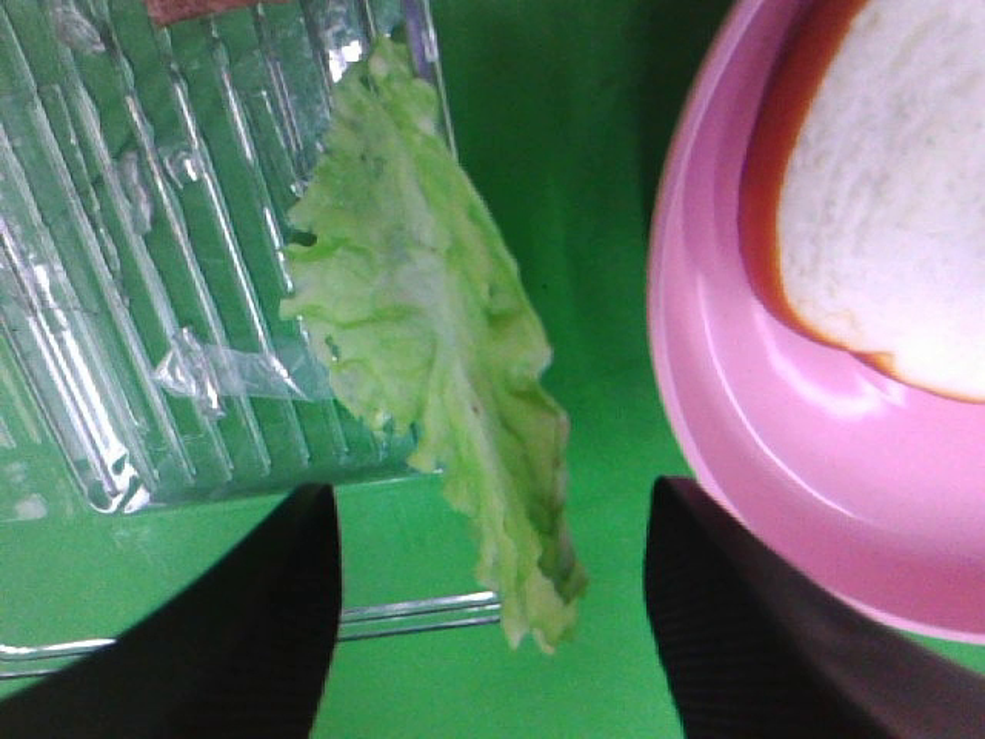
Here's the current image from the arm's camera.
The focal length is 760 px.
Give me the fingertip distance to the lettuce.
about 72 millimetres

